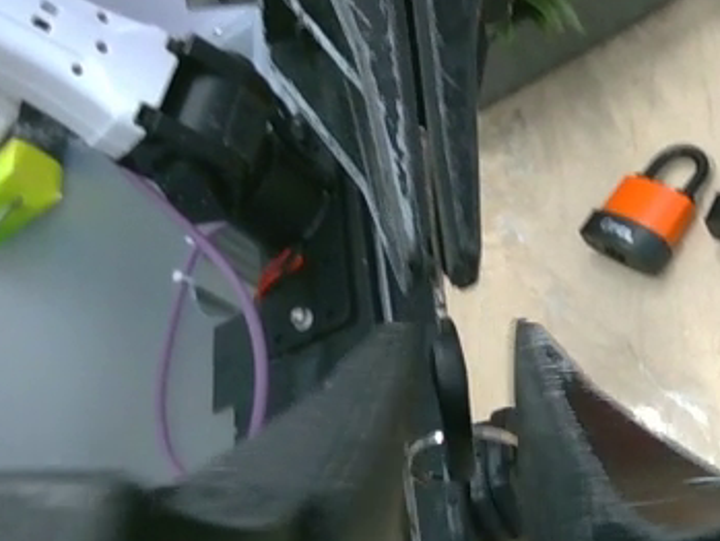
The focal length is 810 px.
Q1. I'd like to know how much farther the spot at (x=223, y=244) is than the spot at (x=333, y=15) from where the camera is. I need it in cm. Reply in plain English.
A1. The camera's distance to the spot at (x=223, y=244) is greater than its distance to the spot at (x=333, y=15) by 45cm.

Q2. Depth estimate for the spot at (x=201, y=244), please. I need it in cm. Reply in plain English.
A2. The camera is separated from the spot at (x=201, y=244) by 59cm.

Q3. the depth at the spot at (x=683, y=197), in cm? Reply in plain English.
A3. The depth of the spot at (x=683, y=197) is 38cm.

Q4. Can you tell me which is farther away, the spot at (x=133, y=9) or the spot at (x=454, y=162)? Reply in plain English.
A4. Comparing the spot at (x=454, y=162) and the spot at (x=133, y=9), the more distant object is the spot at (x=133, y=9).

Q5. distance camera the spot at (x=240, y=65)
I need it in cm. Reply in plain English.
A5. The z-distance from the camera to the spot at (x=240, y=65) is 48cm.

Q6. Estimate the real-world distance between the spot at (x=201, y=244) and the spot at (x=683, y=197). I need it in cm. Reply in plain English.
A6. The Euclidean distance from the spot at (x=201, y=244) to the spot at (x=683, y=197) measures 34cm.

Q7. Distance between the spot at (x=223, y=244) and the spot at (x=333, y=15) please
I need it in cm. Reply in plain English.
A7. The spot at (x=223, y=244) and the spot at (x=333, y=15) are 46cm apart.

